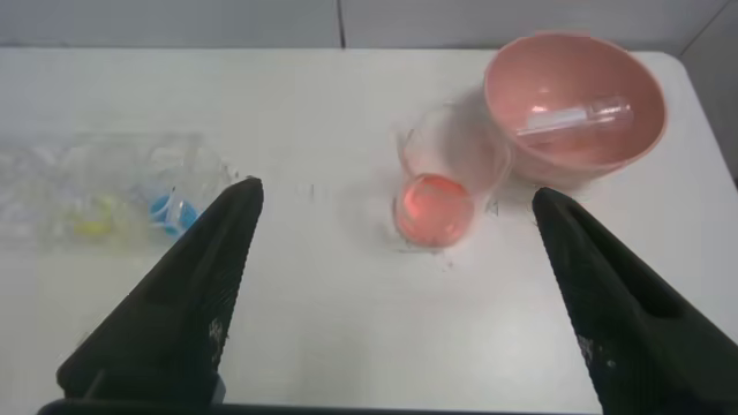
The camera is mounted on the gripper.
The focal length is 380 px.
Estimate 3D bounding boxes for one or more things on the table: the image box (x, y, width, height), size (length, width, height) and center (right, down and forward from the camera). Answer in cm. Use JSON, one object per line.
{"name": "pink bowl", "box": [484, 33, 183, 154], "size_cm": [15.0, 13.9, 7.5], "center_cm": [17.8, -8.1, 34.8]}

